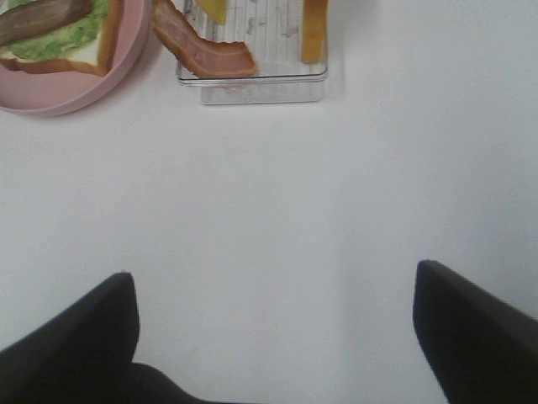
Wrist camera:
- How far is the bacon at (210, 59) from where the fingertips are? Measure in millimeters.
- 314 millimeters from the fingertips.
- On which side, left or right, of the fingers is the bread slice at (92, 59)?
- Hmm, left.
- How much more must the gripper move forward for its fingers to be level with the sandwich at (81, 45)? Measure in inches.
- Roughly 13.6 inches ahead of the tips.
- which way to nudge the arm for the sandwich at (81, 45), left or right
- Hmm, left.
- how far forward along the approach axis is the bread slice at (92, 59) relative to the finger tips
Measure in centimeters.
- It's 33.6 centimeters.
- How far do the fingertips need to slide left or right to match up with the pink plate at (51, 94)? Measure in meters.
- 0.215 meters to the left, more or less.
